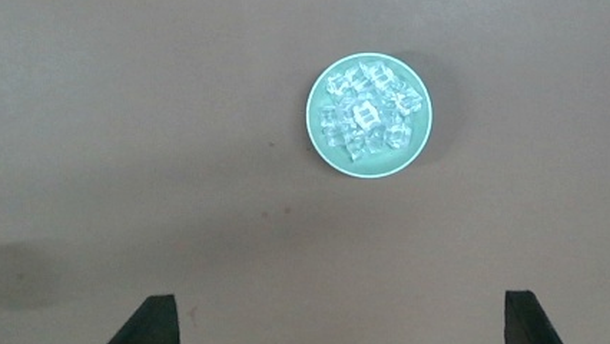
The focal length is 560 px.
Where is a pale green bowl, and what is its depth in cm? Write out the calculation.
Pixel: (383, 164)
Edges: (369, 53), (369, 178)
Size in pixels = 178 - 53 = 125 px
True size: about 13.5 cm
Distance = focal length * true size / size in pixels = 560 * 13.5 / 125 = 60.5 cm
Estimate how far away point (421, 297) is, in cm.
65.8
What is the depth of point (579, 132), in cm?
63.9
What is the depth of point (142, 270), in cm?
65.6
